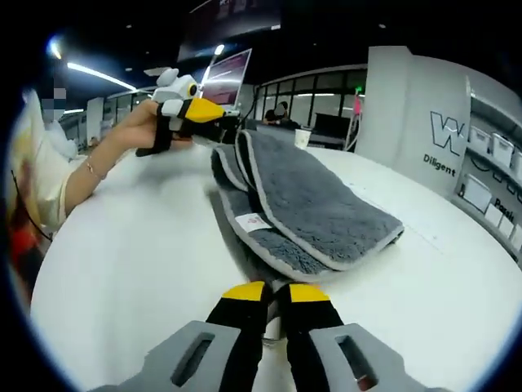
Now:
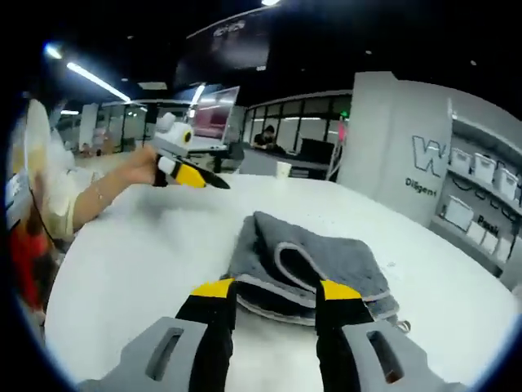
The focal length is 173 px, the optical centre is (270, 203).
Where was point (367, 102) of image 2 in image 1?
[382, 76]
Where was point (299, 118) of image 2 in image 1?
[312, 94]
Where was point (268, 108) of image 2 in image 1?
[280, 85]
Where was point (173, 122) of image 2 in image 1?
[175, 77]
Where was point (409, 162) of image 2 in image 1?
[426, 139]
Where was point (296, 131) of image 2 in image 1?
[310, 107]
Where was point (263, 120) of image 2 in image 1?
[275, 97]
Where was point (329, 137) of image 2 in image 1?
[344, 112]
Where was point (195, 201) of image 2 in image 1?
[204, 166]
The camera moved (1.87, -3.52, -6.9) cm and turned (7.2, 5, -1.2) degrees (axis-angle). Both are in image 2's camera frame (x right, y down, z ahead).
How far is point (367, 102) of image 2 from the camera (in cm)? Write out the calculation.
Match in image 1: (382, 76)
Lens distortion: too large to triangulate
Depth ~ 207.7 cm
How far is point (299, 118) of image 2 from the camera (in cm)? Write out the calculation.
Match in image 1: (312, 94)
Lens distortion: too large to triangulate
Depth ~ 414.4 cm
